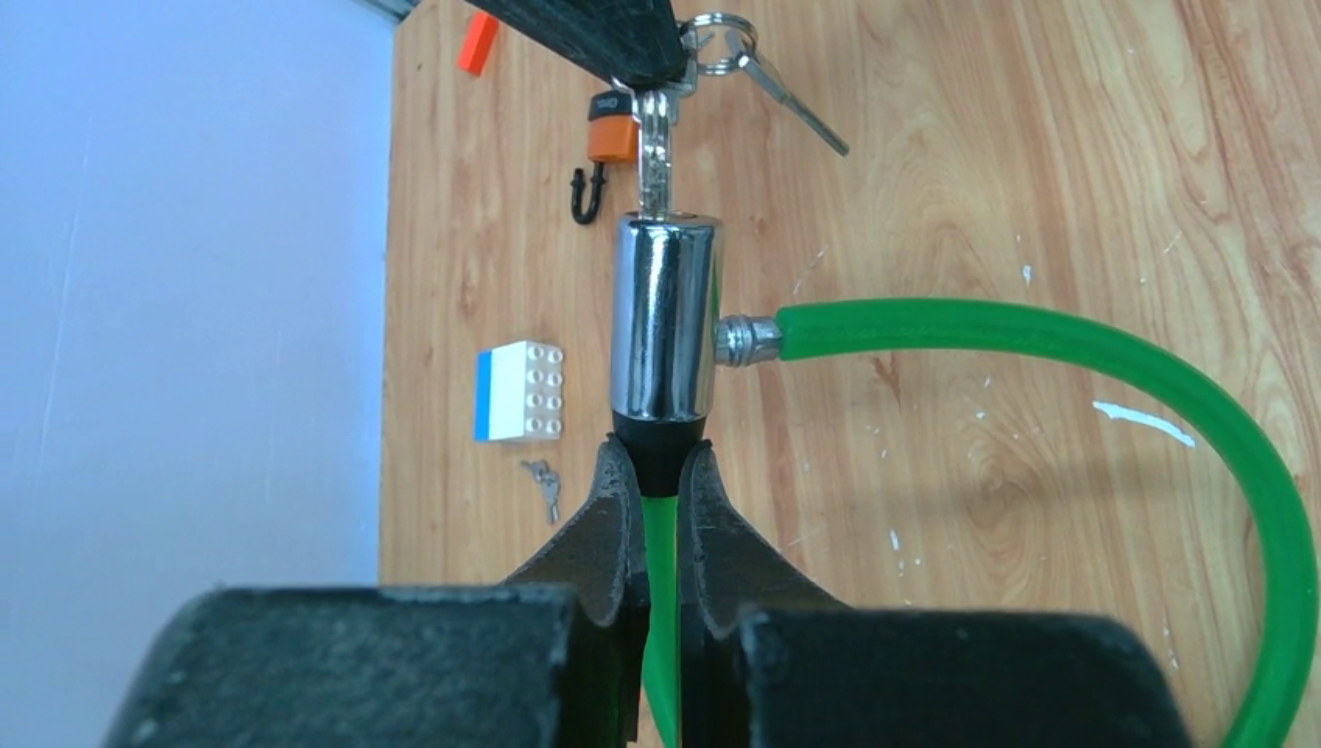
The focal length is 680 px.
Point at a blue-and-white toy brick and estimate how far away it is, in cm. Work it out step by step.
Position in the image: (521, 366)
Edges: (517, 441), (519, 342)
Apparent size = √((519 - 517)² + (441 - 342)²) = 99 px
True size ≈ 6.6 cm
Distance from the camera = focal length · true size / apparent size = 680 · 6.6 / 99 = 45.3 cm
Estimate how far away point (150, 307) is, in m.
0.538
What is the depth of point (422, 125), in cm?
66.5
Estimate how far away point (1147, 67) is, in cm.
25.4
